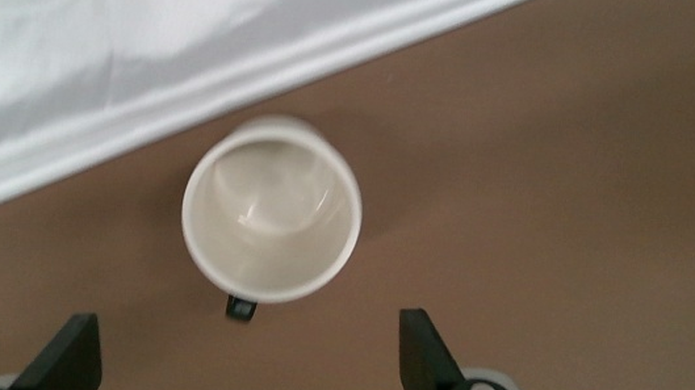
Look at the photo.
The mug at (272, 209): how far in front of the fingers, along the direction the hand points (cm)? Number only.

17

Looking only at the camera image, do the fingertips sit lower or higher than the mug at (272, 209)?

lower

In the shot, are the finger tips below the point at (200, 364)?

no

